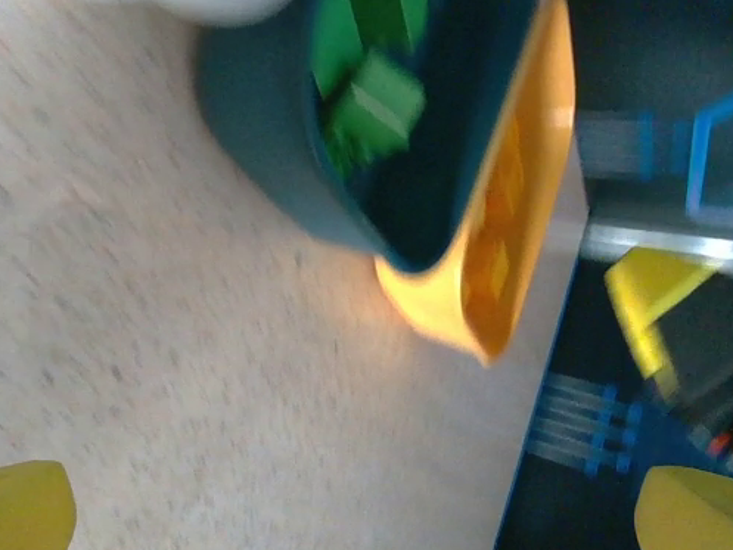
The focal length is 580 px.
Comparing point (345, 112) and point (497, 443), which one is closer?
point (345, 112)

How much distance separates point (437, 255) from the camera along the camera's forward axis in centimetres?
30.0

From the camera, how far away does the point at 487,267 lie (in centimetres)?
42.9

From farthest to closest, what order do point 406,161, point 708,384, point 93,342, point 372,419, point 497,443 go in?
point 497,443
point 372,419
point 406,161
point 708,384
point 93,342

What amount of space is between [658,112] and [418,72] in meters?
0.473

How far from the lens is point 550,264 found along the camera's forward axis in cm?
79.9

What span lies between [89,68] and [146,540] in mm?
193

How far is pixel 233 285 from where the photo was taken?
0.872 ft

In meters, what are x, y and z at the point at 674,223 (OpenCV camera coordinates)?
(0.476, -0.080, 0.901)

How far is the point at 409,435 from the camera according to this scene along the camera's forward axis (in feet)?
1.551

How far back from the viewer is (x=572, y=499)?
0.833 meters

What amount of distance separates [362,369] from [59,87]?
0.258 meters

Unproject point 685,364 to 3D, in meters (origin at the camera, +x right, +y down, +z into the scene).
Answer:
(0.128, 0.036, 0.233)

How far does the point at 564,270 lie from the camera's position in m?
0.872

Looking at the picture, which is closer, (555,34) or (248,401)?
(248,401)

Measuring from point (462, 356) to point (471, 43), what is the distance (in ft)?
0.955

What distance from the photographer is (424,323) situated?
1.292ft

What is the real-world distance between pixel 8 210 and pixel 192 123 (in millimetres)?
81

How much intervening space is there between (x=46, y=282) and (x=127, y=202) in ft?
0.135

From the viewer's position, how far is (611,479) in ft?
2.710

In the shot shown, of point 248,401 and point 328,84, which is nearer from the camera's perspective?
point 328,84

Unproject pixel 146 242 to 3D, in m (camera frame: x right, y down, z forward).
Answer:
(-0.086, -0.013, 0.220)

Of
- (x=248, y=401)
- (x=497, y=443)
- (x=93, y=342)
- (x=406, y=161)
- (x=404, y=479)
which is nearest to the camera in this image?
(x=93, y=342)
